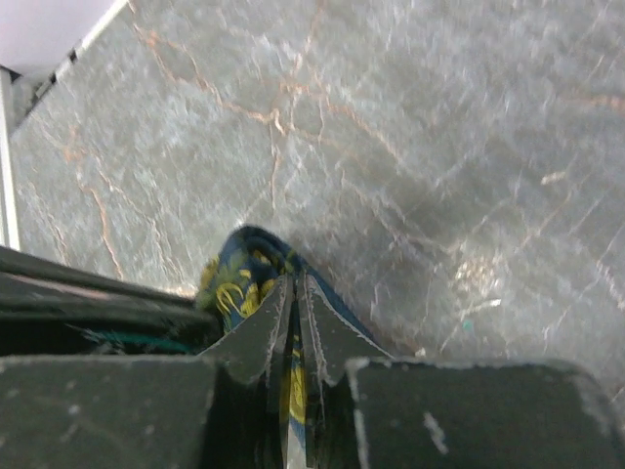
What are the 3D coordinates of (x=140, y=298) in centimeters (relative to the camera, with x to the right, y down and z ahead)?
(-4.8, 1.8, 11.5)

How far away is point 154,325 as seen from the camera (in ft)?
0.36

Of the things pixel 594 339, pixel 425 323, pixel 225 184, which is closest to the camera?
pixel 594 339

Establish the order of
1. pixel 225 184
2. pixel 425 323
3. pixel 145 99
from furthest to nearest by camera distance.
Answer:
pixel 145 99 > pixel 225 184 > pixel 425 323

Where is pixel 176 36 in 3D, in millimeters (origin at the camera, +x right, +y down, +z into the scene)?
(-82, -119, 251)

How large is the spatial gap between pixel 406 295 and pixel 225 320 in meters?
0.07

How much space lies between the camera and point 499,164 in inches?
5.76

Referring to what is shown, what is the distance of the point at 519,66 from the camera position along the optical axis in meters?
0.15

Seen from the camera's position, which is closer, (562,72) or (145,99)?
(562,72)

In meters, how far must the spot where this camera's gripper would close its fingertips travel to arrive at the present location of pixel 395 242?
0.04

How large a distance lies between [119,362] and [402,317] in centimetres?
13.0

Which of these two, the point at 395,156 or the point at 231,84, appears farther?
the point at 231,84

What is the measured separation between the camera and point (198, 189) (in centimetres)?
21.8

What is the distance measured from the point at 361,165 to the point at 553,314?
0.282 feet

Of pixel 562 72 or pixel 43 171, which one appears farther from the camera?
pixel 43 171

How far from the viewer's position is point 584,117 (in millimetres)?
136

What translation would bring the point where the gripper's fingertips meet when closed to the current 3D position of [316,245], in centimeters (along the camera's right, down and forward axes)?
(0.8, -1.3, 2.7)

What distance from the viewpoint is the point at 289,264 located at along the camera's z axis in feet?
0.54

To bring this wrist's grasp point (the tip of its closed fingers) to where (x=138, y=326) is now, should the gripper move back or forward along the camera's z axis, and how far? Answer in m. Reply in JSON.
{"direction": "back", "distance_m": 0.042}

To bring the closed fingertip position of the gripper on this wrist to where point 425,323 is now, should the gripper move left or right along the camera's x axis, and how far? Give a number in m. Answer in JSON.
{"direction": "right", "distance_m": 0.046}

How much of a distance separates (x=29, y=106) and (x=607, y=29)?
16.32 inches

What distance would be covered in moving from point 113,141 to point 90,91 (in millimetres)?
56

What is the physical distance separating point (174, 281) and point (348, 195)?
0.10 metres

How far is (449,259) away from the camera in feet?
0.49

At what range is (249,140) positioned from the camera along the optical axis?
0.21m

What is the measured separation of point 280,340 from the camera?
0.09m

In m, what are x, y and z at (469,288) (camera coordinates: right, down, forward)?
(0.053, 0.018, 0.144)
